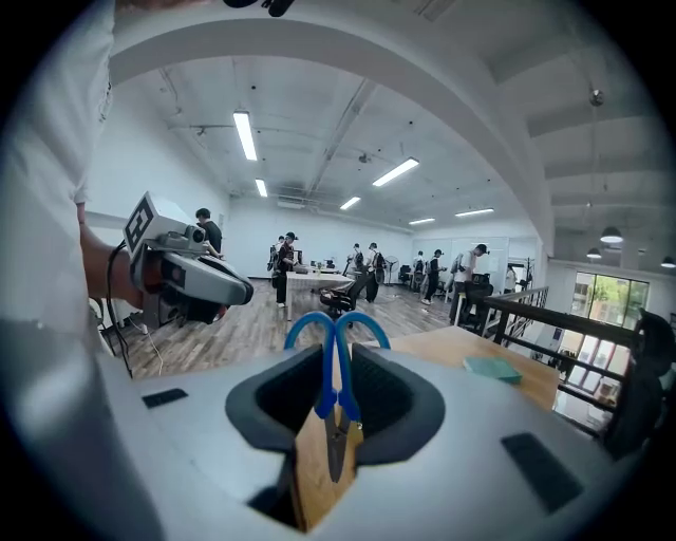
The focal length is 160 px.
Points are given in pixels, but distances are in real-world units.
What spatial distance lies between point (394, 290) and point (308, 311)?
4.10 m

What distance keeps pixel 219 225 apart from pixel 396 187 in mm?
5663

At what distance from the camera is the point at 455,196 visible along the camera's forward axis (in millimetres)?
4305

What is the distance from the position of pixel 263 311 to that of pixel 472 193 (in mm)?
6613

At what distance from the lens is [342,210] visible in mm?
5653

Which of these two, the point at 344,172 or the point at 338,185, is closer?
the point at 344,172

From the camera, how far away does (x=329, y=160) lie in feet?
10.64

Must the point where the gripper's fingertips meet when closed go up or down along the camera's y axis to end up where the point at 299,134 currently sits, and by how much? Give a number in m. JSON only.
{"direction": "up", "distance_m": 2.574}

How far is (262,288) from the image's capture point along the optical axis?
4.35m

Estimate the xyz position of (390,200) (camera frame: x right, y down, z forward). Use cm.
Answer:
(192.2, -247.9, 544.9)

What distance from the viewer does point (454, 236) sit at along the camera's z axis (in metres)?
5.12

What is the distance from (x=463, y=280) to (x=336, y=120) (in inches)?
147.60

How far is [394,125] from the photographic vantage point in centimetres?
212.2

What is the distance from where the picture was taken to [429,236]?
5880 millimetres

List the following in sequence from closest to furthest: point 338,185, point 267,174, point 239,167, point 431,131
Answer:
point 431,131, point 239,167, point 267,174, point 338,185

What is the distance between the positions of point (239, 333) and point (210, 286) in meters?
2.37

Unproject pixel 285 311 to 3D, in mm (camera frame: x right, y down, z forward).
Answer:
(-1038, 868, 3006)

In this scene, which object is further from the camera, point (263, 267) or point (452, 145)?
point (263, 267)

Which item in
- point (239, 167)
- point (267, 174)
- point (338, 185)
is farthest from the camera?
point (338, 185)

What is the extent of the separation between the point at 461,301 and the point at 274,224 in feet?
18.55

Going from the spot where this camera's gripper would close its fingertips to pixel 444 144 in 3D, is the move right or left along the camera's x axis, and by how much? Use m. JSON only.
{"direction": "right", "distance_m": 2.099}

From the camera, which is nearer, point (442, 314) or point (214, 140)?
point (214, 140)

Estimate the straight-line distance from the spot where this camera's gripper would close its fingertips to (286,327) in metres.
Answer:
2.57

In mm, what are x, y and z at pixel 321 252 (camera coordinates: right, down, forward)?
(-590, -554, 5643)

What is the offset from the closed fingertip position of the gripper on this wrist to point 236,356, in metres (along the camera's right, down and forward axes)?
(-1.123, 0.936, 1.342)

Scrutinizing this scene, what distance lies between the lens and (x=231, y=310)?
2592 mm

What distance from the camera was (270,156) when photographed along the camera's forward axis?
3119 mm
